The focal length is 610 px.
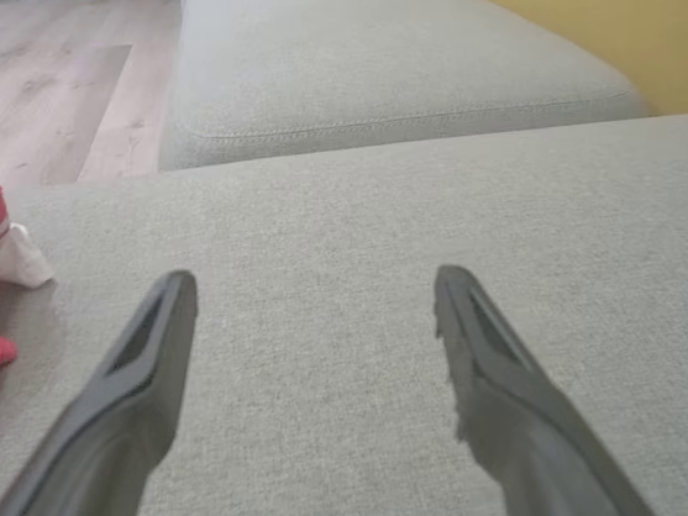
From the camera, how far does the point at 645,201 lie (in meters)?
0.37

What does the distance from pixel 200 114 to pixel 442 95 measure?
265mm

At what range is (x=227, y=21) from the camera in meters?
0.92

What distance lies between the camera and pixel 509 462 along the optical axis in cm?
7.9

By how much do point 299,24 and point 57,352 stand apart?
674 mm

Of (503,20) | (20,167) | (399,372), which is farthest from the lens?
(20,167)

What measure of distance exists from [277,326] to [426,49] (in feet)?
1.77

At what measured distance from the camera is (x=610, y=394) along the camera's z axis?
249 millimetres

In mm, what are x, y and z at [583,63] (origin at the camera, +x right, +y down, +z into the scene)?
(290, -237, 736)

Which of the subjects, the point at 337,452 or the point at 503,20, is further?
the point at 503,20

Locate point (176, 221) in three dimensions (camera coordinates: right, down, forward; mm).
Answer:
(-107, -23, 380)

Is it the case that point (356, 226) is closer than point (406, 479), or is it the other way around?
point (406, 479)

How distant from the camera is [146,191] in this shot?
1.407 feet

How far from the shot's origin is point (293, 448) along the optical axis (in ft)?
0.76

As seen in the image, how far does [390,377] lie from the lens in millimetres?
259

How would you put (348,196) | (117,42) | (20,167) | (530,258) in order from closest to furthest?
(530,258), (348,196), (20,167), (117,42)

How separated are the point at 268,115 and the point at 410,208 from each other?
12.06 inches

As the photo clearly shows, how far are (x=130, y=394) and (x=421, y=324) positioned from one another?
0.22 metres

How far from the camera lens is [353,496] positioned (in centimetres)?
21.7

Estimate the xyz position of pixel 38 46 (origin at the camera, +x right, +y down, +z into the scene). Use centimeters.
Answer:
(-123.3, -85.8, 233.1)

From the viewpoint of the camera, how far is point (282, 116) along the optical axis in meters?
0.63

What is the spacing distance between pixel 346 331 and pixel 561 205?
0.17 m

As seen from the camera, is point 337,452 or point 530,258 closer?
point 337,452
